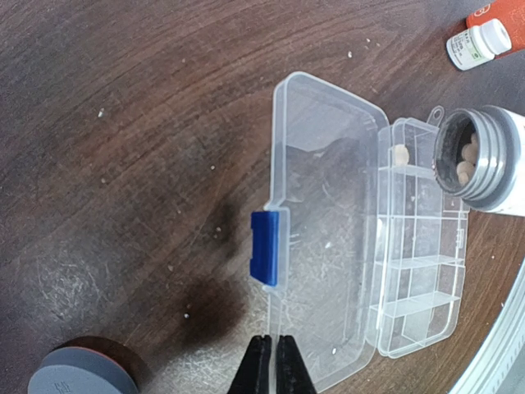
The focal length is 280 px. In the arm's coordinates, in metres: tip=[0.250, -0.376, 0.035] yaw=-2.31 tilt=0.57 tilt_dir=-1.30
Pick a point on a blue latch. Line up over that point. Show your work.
Blue latch: at (265, 222)
Going straight down, the gripper lands at: (254, 324)
Gap right in the picture ≈ -0.004 m
Gap up in the picture ≈ 0.048 m
Picture right, in the arm's axes = (cos(yaw), sin(yaw)) = (cos(-2.31), sin(-2.31)) = (-0.674, -0.739)
Picture up, in the arm's axes = (-sin(yaw), cos(yaw)) = (0.739, -0.674)
Move = gap right × picture right + gap up × picture up = -0.004 × (-0.674, -0.739) + 0.048 × (0.739, -0.674) = (0.038, -0.029) m
Target = tip + move = (0.250, -0.376) + (0.038, -0.029) = (0.288, -0.405) m
Distance to move = √(0.038² + (-0.029)²) = 0.048 m
Lined up already (within 0.02 m)? 0.048 ≥ 0.02, so no
